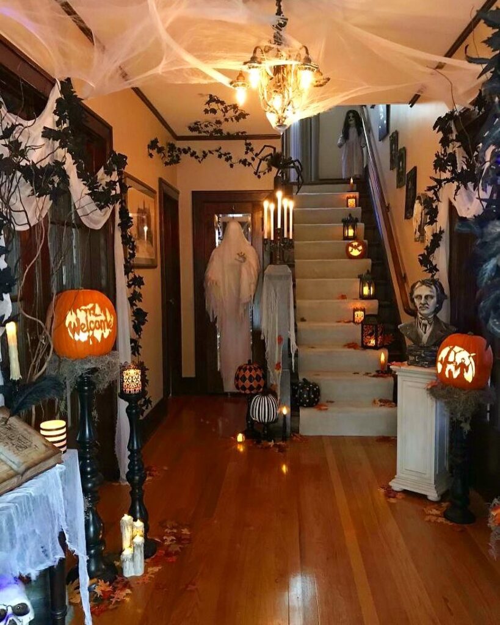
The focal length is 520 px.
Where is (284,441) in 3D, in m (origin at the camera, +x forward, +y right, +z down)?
(4.23, 0.28, 1.05)

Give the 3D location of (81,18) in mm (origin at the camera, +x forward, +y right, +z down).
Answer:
(2498, -809, -1412)

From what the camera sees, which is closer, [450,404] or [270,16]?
[270,16]

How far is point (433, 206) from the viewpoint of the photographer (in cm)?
352

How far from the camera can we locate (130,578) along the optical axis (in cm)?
241

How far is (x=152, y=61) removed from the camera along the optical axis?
113 inches

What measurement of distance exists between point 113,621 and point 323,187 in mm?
6606

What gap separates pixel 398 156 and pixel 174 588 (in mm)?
4222

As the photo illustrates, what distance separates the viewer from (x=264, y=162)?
5.49m

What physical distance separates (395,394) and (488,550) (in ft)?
7.07

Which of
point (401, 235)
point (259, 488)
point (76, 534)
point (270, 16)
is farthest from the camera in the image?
point (401, 235)

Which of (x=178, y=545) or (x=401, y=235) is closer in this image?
(x=178, y=545)

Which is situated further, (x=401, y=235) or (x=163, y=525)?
(x=401, y=235)

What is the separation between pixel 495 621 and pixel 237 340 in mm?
3852

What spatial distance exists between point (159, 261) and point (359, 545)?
3061mm

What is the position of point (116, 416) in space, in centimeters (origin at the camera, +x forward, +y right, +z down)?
(353, -91, 71)

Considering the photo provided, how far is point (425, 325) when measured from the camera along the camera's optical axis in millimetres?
3318

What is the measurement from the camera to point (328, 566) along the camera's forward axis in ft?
8.25

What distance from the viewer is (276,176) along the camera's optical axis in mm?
5035

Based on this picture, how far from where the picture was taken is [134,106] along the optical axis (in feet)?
12.9

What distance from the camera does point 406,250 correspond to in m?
4.86

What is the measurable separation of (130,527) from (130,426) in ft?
1.56

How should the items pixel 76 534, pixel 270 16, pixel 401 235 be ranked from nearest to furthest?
1. pixel 76 534
2. pixel 270 16
3. pixel 401 235
